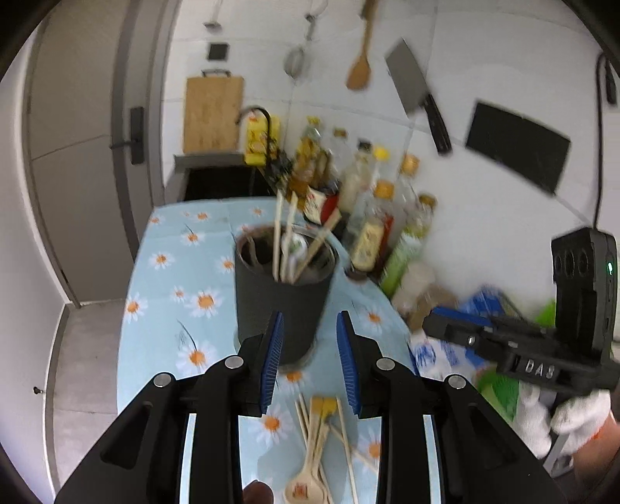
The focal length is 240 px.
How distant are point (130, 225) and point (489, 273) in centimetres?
145.6

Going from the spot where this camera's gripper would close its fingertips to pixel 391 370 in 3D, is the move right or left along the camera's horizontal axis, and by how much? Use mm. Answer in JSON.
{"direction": "right", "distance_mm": 28}

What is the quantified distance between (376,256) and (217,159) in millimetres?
884

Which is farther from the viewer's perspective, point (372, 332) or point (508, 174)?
point (372, 332)

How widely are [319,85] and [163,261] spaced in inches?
30.11

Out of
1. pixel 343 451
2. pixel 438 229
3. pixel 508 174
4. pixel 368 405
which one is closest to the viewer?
pixel 368 405

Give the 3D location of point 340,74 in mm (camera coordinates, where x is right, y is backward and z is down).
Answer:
(88, -576, -574)

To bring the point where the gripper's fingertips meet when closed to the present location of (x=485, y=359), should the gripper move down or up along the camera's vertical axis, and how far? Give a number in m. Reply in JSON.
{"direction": "down", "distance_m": 0.029}

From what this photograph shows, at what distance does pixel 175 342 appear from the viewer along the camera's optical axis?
291 mm

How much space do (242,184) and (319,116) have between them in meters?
0.496

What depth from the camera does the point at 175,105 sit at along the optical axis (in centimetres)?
76.4

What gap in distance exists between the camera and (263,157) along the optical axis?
101.5cm

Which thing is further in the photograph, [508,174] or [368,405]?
[508,174]

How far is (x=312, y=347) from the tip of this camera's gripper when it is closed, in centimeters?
21.7

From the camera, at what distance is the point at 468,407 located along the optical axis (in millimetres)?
53

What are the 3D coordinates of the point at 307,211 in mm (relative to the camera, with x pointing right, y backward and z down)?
(-12, -630, -127)

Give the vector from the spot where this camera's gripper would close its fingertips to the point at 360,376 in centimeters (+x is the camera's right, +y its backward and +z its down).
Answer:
(1.8, 5.3, 0.7)

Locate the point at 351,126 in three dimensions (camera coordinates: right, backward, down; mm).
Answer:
(108, -583, -365)

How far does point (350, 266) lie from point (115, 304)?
162.1 cm

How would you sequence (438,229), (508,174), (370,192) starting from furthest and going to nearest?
(370,192) > (438,229) > (508,174)

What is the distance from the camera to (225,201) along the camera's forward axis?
26.42 inches

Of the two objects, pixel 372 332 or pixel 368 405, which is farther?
pixel 372 332

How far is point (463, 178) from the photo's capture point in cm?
32.4

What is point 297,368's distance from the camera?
0.990ft

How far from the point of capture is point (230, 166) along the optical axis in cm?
97.7

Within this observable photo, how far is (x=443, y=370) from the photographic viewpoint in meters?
0.291

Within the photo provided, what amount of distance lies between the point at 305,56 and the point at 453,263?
3.312 feet
